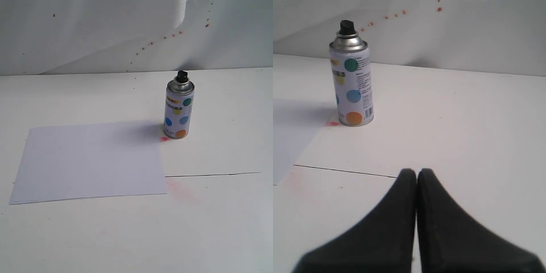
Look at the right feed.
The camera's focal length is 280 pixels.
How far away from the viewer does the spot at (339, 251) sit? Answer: Approximately 6.2 centimeters.
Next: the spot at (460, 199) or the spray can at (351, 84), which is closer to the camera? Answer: The spot at (460, 199) is the nearer one.
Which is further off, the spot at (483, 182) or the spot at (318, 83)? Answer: Probably the spot at (318, 83).
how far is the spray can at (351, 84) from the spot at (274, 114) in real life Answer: Roughly 17.2 centimeters.
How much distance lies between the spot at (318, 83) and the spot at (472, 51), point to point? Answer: ~36.8 centimeters
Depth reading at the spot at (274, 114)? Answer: Close to 50.8 centimeters.
